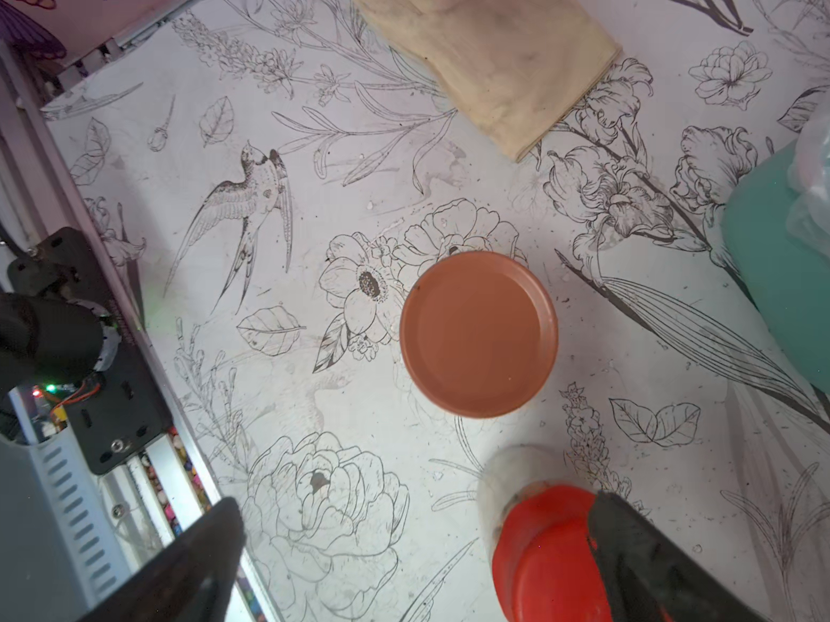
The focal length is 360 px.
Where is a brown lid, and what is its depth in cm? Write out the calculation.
Location: (478, 338)
Edges: (404, 359), (553, 310)
Apparent size = √((553 − 404)² + (359 − 310)²) = 157 px
True size ≈ 8.0 cm
Distance = focal length × true size / apparent size = 360 × 8.0 / 157 = 18.3 cm
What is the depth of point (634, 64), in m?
0.315
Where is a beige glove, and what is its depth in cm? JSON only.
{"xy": [513, 56], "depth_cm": 31.5}
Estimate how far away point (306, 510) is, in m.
0.285
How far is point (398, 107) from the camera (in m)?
0.326
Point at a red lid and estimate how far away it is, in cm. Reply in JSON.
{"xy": [549, 584], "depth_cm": 14.7}
